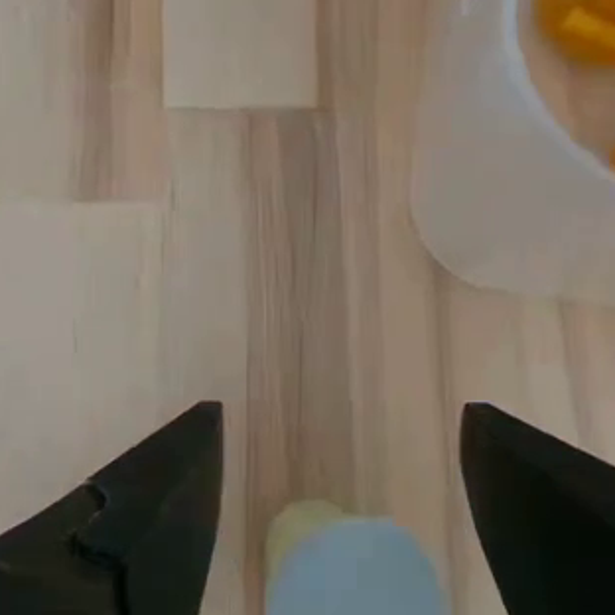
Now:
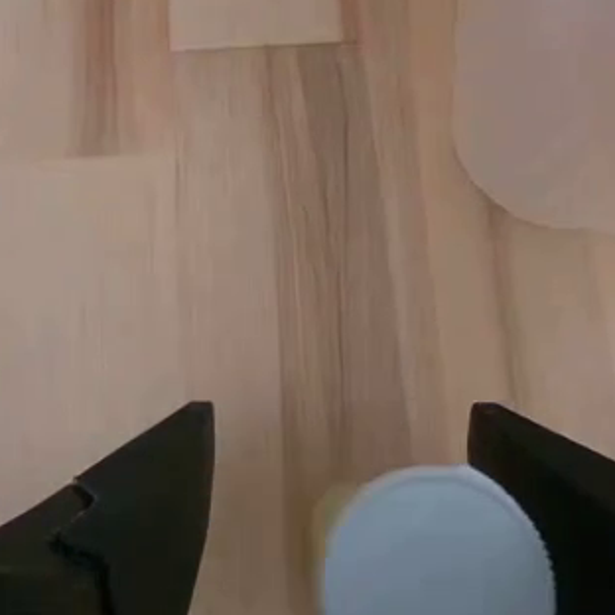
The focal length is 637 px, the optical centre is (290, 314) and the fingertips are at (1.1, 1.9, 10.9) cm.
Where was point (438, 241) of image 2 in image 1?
[389, 291]
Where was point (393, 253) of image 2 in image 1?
[349, 299]
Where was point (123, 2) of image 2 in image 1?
[121, 58]
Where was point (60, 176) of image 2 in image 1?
[61, 214]
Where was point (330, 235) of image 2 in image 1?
[296, 277]
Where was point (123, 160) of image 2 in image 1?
[119, 204]
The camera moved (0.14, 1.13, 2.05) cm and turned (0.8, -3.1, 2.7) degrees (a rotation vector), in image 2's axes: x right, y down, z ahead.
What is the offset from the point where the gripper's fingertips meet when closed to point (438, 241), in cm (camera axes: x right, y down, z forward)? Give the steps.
Same point in image 1: (389, 291)
Lens distortion: small
With the camera's turn undone = (389, 291) rotated by (-0.8, 3.1, -2.7) degrees = (424, 294)
Parallax in y = 294 - 241 = 53 px
Pixels from centre = 294 - 314 = -20 px
Depth = (focal length * move down - pixels from centre * move ahead) / parallax = (637 * 1.13 - (-20) * 2.05) / 53 = (719.81 - (-41)) / 53 = 760.81 / 53 = 14.4 cm
Right of the camera = (x - centre x) * depth / focal length = (438 - 290) * 14.4 / 637 = 3.3 cm
Down from the camera = (y - centre y) * depth / focal length = (241 - 314) * 14.4 / 637 = -1.7 cm
Offset = (right, down, depth) - fingertips = (3.3, -1.7, 14.4) - (1.1, 1.9, 10.9) = (2.2, -3.6, 3.5) cm
If I closed now, would that point be between the fingertips? no
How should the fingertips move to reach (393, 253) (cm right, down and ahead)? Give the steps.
Same point in image 1: (349, 299)
Lens distortion: small
With the camera's turn undone = (349, 299) rotated by (-0.8, 3.1, -2.7) degrees = (383, 304)
Parallax in y = 304 - 253 = 51 px
Pixels from centre = 304 - 314 = -10 px
Depth = (focal length * move down - pixels from centre * move ahead) / parallax = (637 * 1.13 - (-10) * 2.05) / 51 = (719.81 - (-20.5)) / 51 = 740.31 / 51 = 14.5 cm
Right of the camera = (x - centre x) * depth / focal length = (393 - 290) * 14.5 / 637 = 2.3 cm
Down from the camera = (y - centre y) * depth / focal length = (253 - 314) * 14.5 / 637 = -1.4 cm
Offset = (right, down, depth) - fingertips = (2.3, -1.4, 14.5) - (1.1, 1.9, 10.9) = (1.2, -3.3, 3.6) cm
If I closed now, would that point be between the fingertips? no
